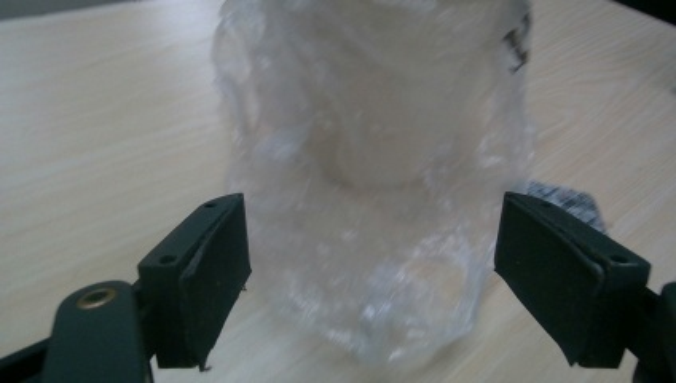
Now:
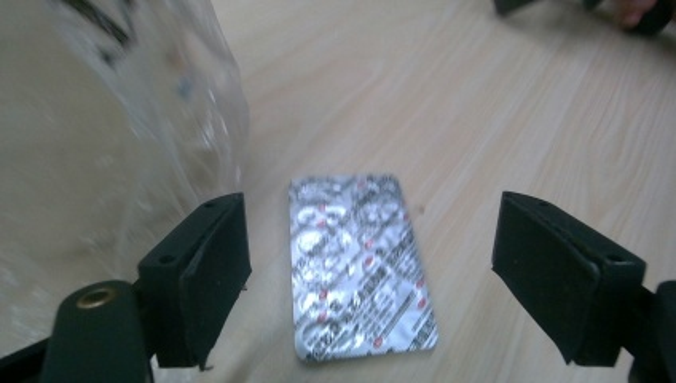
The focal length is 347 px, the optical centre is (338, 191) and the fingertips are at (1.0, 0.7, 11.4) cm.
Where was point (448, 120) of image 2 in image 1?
[634, 166]
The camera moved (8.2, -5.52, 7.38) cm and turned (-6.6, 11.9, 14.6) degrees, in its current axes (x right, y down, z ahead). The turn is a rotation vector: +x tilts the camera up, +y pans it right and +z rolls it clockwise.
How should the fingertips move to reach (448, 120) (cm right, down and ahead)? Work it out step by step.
Same point in image 1: (634, 166)
Lens distortion: small
Corrected for the turn = (634, 166) rotated by (6.6, -11.9, -14.6) degrees = (515, 74)
Disparity in x = 515 - 448 = 67 px
Pixels from centre = 515 - 338 = 177 px
Depth = (focal length * move right - pixels from centre * move ahead) / disparity = (347 * 8.2 - 177 * 7.38) / 67 = (2845.4 - 1306.26) / 67 = 1539.14 / 67 = 23.0 cm
Right of the camera = (x - centre x) * depth / focal length = (448 - 338) * 23.0 / 347 = 7.3 cm
Down from the camera = (y - centre y) * depth / focal length = (120 - 191) * 23.0 / 347 = -4.7 cm
Offset = (right, down, depth) - fingertips = (7.3, -4.7, 23.0) - (1.0, 0.7, 11.4) = (6.3, -5.4, 11.6) cm
Is that point where the fingertips would close? no
